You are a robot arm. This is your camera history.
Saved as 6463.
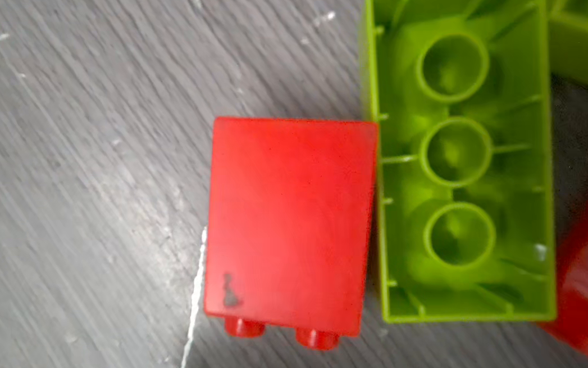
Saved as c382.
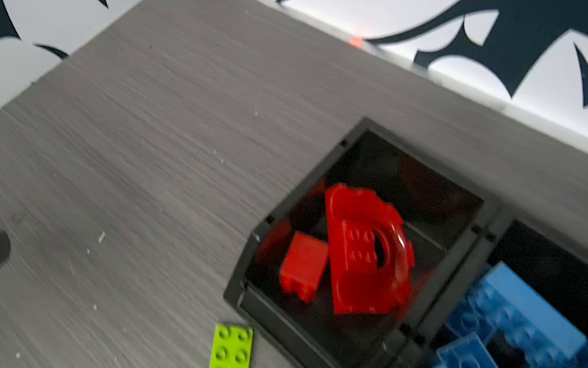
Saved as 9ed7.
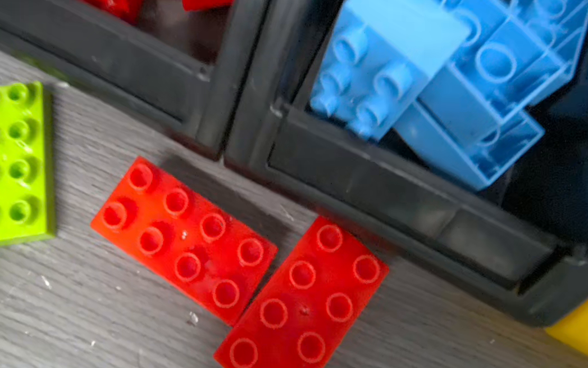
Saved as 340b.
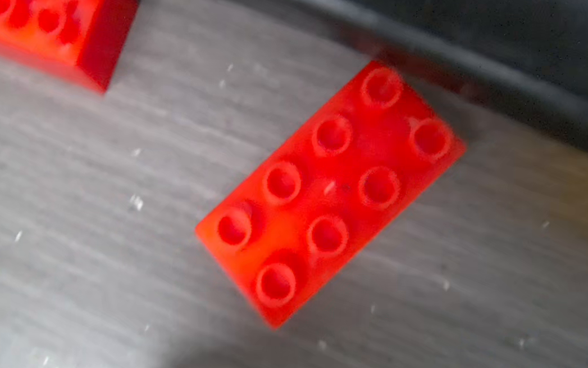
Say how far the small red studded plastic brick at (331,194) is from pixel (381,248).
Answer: 2.7 centimetres
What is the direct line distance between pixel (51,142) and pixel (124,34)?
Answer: 4.0 centimetres
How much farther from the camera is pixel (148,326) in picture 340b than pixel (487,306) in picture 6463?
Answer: 2.4 centimetres
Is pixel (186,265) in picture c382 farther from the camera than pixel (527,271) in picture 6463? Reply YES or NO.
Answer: YES
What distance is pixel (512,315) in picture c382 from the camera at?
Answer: 27.4 centimetres
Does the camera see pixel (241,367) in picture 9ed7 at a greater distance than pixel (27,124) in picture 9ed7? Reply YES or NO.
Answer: NO
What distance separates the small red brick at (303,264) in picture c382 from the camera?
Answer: 30.9 centimetres
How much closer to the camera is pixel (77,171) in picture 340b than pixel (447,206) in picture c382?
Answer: 21.2 centimetres
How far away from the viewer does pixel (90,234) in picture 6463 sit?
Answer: 10.9 centimetres
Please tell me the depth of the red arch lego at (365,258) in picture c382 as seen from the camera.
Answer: 30.6 centimetres
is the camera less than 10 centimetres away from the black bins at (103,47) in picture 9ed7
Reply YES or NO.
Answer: NO
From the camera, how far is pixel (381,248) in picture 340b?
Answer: 11.3 centimetres
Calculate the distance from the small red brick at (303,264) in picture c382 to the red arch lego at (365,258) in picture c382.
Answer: 4.9 centimetres
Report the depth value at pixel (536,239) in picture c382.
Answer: 28.7 centimetres
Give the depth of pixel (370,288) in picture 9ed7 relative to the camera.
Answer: 13.7 centimetres
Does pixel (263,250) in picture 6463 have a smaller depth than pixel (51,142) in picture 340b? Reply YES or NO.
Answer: YES
